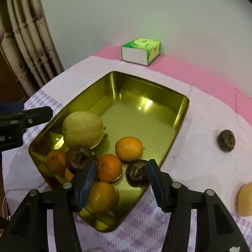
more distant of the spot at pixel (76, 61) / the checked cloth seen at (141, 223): The spot at pixel (76, 61)
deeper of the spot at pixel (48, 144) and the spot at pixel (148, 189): The spot at pixel (48, 144)
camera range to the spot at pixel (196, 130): 199 millimetres
